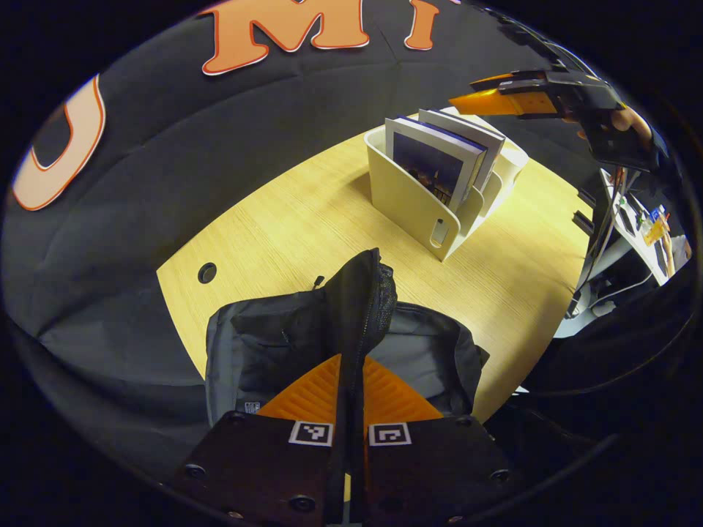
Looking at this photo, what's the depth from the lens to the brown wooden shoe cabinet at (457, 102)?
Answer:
I can't see the brown wooden shoe cabinet here.
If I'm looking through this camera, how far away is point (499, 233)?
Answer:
46.2cm from the camera.
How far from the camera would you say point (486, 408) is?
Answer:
28.9cm from the camera.
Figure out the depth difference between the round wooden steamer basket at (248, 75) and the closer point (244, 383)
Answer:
This image doesn't seem to have a round wooden steamer basket in it.
